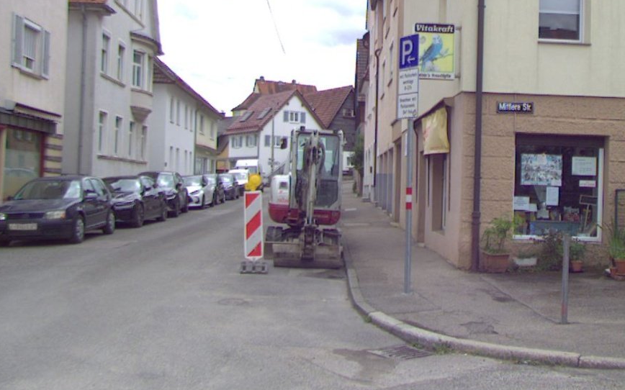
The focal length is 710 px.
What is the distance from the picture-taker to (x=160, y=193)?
23257 millimetres

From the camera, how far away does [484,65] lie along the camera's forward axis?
11.4m

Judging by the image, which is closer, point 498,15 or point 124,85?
point 498,15

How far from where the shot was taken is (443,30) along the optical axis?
1160 centimetres

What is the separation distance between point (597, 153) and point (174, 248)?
8204 mm

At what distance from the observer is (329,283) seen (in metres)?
10.5

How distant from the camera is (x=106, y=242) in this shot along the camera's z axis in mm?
15814

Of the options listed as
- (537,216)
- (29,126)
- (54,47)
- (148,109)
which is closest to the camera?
(537,216)

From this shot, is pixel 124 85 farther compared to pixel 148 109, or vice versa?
pixel 148 109

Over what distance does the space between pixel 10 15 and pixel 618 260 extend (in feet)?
58.8

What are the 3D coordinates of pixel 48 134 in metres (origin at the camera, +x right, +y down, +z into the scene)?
(-8.46, -1.90, 24.12)

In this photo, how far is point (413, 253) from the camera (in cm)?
1347

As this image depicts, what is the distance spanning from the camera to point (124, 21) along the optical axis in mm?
32214

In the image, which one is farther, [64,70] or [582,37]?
[64,70]

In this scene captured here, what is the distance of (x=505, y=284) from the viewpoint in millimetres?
9611

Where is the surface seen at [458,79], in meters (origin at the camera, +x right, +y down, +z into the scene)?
(2.50, -1.90, 11.97)

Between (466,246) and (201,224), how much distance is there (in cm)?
1132

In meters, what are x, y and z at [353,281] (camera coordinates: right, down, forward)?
(0.60, 1.16, 10.01)

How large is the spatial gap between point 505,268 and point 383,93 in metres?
19.8

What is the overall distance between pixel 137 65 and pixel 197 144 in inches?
633

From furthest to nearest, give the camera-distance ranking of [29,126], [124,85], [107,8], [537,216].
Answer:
[124,85], [107,8], [29,126], [537,216]

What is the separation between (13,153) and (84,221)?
695 centimetres

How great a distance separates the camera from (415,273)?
10.9 meters
